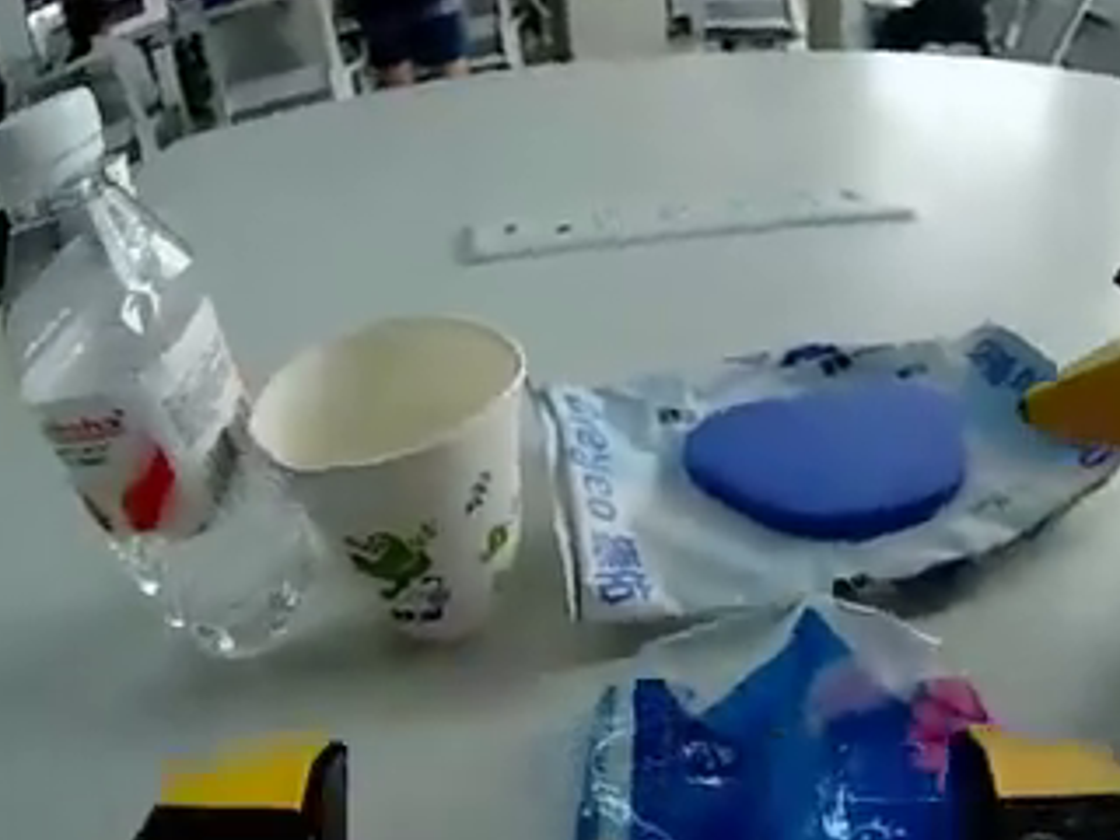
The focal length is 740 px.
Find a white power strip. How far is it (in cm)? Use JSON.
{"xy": [743, 215], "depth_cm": 46.1}
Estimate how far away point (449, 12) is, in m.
2.192
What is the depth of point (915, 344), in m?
0.306
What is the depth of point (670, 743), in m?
0.176
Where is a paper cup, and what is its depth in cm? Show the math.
Pixel: (393, 425)
Endpoints: (381, 606), (388, 319)
Size in pixels = √((388 - 381)² + (606 - 319)²) = 287 px
Real size ≈ 8.4 cm
Depth = focal length × real size / size in pixels = 740 × 8.4 / 287 = 21.7 cm
